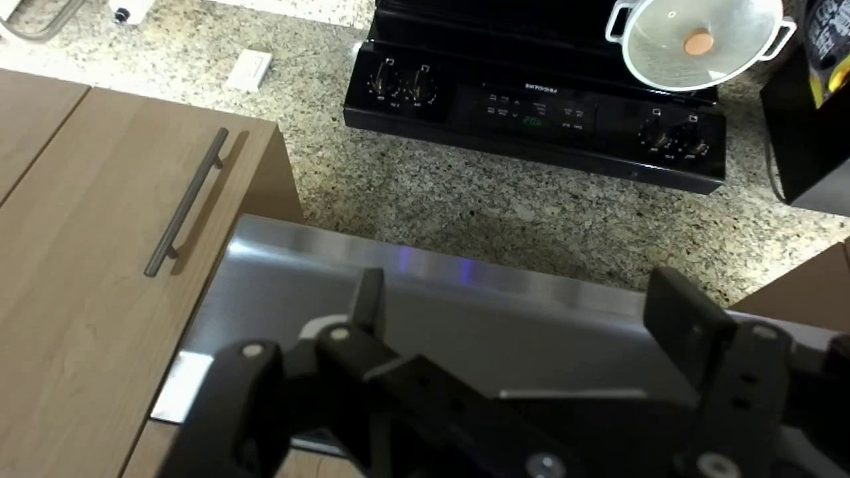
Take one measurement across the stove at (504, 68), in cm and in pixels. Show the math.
True size ≈ 76.8 cm
Edges: (365, 42), (718, 109)
Size in pixels = sqrt((718 - 365)^2 + (109 - 42)^2) = 359 px
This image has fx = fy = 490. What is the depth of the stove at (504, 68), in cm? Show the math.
Depth = focal length * true size / size in pixels = 490 * 76.8 / 359 = 104.8 cm
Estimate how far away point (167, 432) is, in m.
0.45
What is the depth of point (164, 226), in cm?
55.2
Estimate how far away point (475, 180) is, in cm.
101.9
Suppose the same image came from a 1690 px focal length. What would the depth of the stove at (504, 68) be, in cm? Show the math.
Depth = focal length * true size / size in pixels = 1690 * 76.8 / 359 = 361.5 cm
